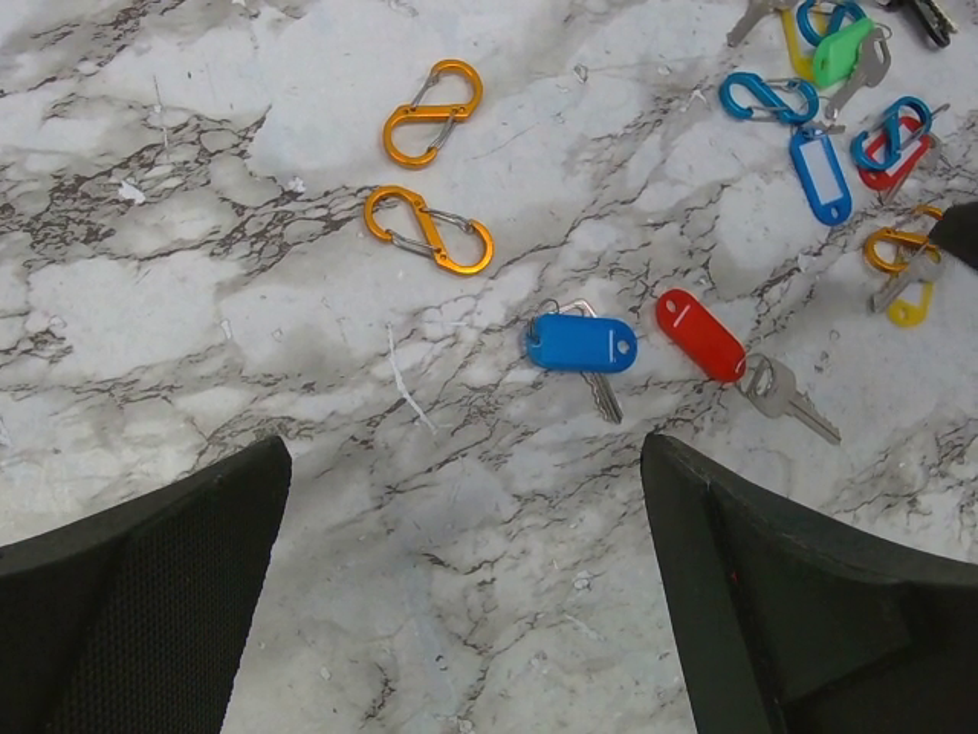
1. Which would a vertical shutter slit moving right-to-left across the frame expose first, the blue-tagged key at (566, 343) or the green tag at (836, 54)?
the green tag
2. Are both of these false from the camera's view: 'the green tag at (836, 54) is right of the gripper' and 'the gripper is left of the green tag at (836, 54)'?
no
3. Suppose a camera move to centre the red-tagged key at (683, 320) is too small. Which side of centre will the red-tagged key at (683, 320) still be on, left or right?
right
